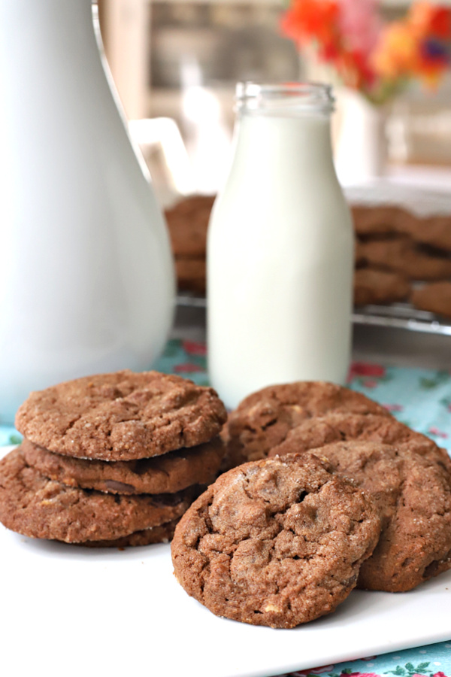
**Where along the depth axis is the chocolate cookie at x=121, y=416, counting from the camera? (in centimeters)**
44.3 cm from the camera.

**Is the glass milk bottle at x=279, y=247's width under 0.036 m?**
nope

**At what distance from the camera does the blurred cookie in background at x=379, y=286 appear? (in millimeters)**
Somewhere near 631 mm.

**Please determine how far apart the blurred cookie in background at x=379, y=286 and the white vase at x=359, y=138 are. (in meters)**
Around 0.520 m, point to point.

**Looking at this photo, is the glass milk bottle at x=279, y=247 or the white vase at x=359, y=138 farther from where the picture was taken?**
The white vase is further.

